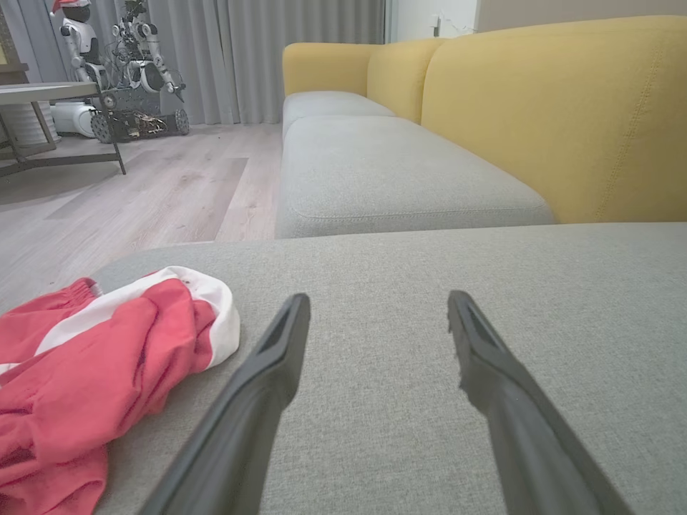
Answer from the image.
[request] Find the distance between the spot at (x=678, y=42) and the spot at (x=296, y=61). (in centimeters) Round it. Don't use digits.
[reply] Two hundred fifty-eight centimetres.
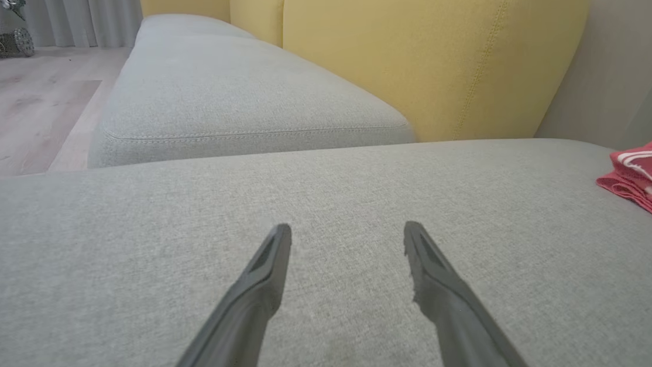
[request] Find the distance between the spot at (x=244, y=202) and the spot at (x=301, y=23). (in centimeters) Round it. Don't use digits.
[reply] One hundred eighteen centimetres.
